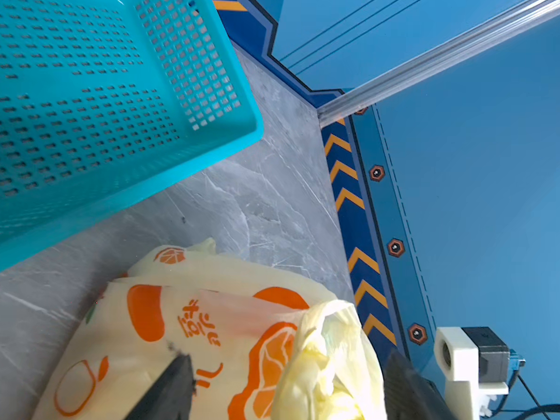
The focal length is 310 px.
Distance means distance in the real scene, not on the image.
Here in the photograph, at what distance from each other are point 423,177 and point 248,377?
0.740 meters

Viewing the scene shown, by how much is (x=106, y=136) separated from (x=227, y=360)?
268 mm

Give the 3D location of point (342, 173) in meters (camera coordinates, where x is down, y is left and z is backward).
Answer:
(-0.104, -0.183, -0.921)

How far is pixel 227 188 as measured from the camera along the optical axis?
49.2cm

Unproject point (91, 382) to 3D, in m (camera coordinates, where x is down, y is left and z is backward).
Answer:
(0.112, 0.131, -0.230)

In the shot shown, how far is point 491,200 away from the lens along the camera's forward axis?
70.4 centimetres

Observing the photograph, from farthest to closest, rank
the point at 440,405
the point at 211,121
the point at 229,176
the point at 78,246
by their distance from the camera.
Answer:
the point at 229,176, the point at 211,121, the point at 78,246, the point at 440,405

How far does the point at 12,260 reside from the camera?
0.175m

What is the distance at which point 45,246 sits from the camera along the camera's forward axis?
7.44 inches

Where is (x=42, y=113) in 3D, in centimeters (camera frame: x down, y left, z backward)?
(-8.5, 22.1, -29.7)

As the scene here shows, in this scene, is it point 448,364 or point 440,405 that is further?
point 448,364

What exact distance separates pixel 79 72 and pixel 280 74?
52.5 centimetres

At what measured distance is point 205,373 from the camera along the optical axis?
0.195 m

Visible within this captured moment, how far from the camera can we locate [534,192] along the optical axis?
660mm

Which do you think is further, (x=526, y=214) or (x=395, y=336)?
(x=395, y=336)

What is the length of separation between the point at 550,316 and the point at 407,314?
283 millimetres

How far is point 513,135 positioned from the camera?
690mm

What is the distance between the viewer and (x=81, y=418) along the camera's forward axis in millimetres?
217

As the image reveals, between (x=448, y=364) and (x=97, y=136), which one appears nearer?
(x=448, y=364)

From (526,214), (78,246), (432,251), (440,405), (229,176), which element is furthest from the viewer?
(432,251)

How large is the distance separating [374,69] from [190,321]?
2.618ft

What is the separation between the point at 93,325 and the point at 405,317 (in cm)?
71.4

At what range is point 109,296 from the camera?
10.63 inches
